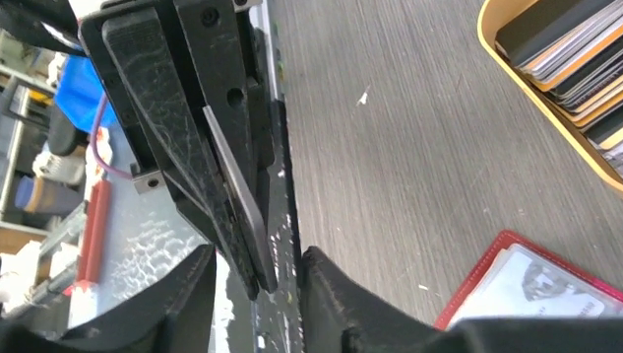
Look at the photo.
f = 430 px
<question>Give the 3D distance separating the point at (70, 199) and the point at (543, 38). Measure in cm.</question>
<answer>Roughly 369.5 centimetres.</answer>
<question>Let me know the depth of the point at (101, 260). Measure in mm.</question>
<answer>About 725 millimetres from the camera.</answer>
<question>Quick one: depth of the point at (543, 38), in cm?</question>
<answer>Approximately 28.8 centimetres.</answer>
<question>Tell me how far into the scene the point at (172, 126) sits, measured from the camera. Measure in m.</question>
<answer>About 0.167 metres from the camera.</answer>
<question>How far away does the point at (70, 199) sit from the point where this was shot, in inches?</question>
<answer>129.8 inches from the camera.</answer>
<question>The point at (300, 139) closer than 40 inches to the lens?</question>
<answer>Yes</answer>
